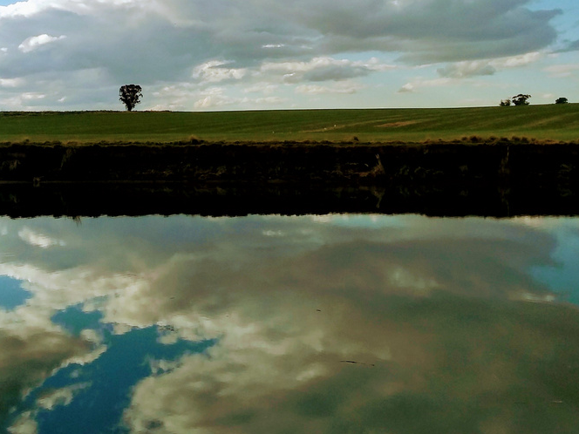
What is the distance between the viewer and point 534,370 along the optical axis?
775cm

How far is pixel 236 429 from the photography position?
617 centimetres

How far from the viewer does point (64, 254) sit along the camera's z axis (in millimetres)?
14642

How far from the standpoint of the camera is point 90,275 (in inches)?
490

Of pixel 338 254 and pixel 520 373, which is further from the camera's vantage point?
pixel 338 254

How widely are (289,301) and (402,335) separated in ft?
7.16

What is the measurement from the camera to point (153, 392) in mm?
6934

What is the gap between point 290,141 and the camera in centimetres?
3816

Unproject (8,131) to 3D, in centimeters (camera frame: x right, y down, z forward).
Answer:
(-2705, -822, 6030)

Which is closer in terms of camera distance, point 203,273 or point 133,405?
point 133,405

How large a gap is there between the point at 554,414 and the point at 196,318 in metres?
4.87

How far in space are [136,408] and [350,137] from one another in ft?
132

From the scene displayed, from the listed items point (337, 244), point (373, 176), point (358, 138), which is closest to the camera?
point (337, 244)

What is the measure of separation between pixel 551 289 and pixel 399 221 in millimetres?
8553

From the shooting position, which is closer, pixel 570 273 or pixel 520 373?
pixel 520 373

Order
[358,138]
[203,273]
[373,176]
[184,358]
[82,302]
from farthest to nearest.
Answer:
[358,138]
[373,176]
[203,273]
[82,302]
[184,358]

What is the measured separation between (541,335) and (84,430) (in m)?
5.93

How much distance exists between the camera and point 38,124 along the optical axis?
66970mm

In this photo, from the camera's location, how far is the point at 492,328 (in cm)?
931

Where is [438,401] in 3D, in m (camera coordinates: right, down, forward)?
(1.43, 1.77, 6.83)

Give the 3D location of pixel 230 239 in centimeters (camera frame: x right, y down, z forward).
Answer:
(-155, 53, 1680)

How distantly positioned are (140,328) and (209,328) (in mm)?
944

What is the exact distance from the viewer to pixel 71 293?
36.5 feet
